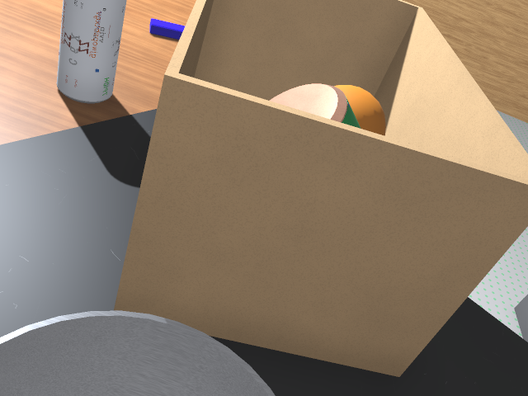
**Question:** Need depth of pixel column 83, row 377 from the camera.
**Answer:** 25.4 centimetres.

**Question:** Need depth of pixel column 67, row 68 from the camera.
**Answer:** 47.2 centimetres.

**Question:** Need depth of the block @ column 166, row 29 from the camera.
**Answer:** 66.6 centimetres.

